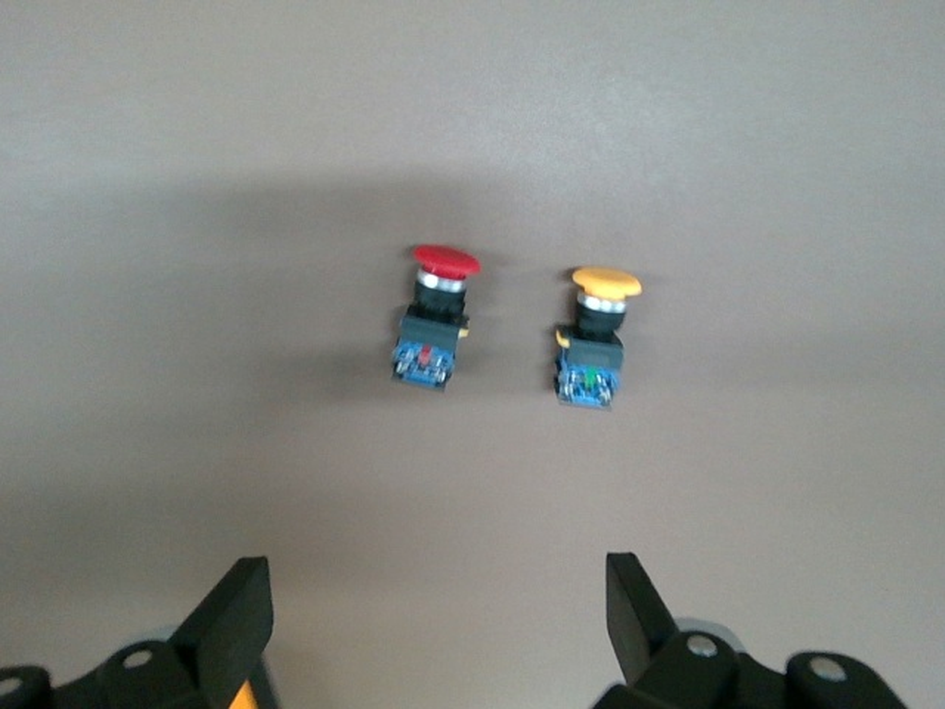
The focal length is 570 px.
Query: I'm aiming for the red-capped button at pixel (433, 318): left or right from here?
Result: left
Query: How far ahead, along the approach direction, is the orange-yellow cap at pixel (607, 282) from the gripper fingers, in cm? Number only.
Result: 15.9
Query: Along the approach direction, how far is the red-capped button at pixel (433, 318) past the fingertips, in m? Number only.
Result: 0.168
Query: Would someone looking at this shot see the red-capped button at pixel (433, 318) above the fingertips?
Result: Yes
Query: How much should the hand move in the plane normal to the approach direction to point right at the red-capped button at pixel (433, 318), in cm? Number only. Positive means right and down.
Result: (-1.2, -6.3)
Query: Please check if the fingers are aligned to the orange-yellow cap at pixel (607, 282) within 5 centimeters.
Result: No
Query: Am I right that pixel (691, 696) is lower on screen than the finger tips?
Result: Yes
